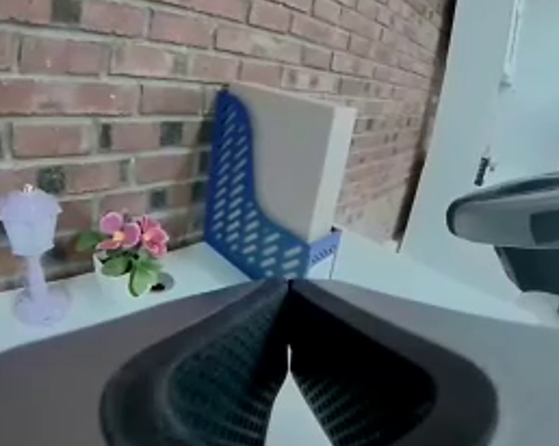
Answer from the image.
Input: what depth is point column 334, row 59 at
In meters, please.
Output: Around 0.744 meters.
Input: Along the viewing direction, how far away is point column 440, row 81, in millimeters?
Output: The depth is 1426 millimeters.
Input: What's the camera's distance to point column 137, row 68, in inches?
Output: Close to 16.5 inches.
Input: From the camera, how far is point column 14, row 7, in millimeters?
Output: Maybe 265 millimeters.
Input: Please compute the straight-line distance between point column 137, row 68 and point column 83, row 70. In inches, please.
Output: approx 3.2 inches
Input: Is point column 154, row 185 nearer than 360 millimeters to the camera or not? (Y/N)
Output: N
